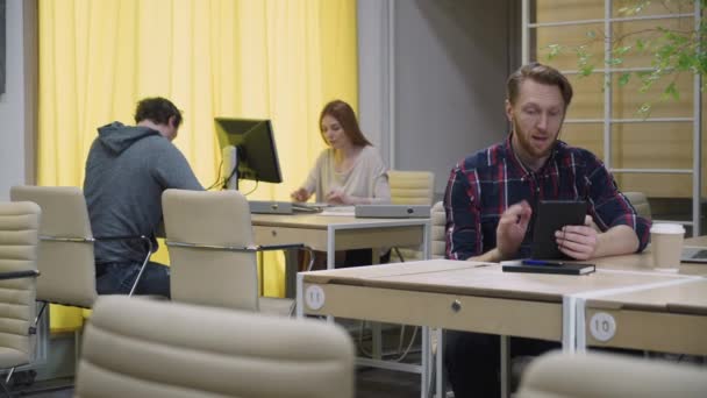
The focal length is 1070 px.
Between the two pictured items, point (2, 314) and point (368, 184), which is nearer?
point (2, 314)

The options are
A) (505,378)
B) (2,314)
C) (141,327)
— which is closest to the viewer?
(141,327)

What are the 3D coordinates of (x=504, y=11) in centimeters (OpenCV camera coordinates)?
(128, -160, 915)

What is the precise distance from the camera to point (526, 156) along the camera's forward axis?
3.29m

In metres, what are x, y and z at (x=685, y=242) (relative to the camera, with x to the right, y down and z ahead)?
(1.13, 0.15, 3.66)

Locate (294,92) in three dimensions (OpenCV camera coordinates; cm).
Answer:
(-38, -69, 696)

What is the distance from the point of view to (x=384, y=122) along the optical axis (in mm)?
7750

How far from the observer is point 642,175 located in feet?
21.8

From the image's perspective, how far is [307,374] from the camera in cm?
119

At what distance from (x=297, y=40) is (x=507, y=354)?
14.4ft

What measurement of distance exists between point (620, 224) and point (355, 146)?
3155mm

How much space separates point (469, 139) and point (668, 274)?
240 inches

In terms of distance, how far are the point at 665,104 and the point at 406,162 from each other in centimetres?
214

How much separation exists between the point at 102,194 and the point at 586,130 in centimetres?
332

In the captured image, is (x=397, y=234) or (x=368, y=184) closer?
(x=397, y=234)

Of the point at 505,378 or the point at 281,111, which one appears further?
the point at 281,111

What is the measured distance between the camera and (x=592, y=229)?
2924 mm

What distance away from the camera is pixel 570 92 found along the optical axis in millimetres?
3268

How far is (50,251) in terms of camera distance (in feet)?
14.9

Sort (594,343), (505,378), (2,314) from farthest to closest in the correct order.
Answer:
(2,314)
(505,378)
(594,343)

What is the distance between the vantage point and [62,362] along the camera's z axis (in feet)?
17.5

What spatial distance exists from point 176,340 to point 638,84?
18.8 feet

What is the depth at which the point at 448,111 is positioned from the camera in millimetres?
8477
